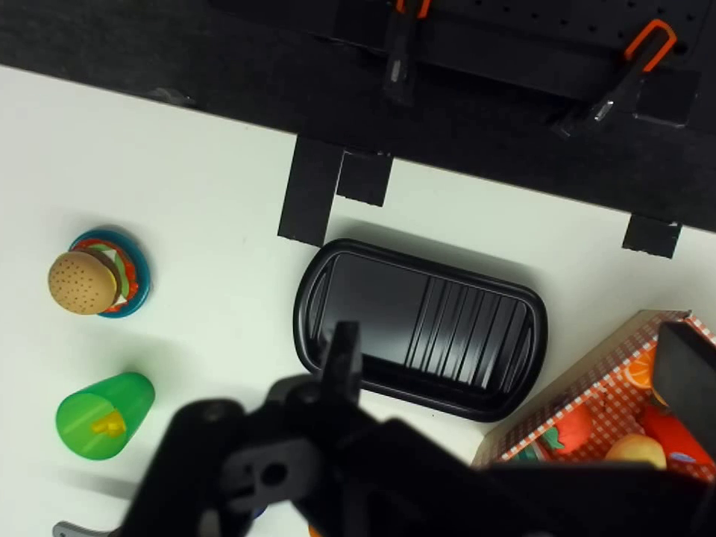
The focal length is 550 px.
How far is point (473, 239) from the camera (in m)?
0.559
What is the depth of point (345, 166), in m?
0.557
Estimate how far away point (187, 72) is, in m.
1.280
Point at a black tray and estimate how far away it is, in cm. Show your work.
Position in the image: (452, 321)
Edge pixels: (297, 295), (540, 365)
Apparent span = sqrt((540 - 297)^2 + (365 - 295)^2) = 253 px
Physical span: about 25.9 cm
Distance from the camera = focal length * physical span / apparent span = 550 * 25.9 / 253 = 56.3 cm
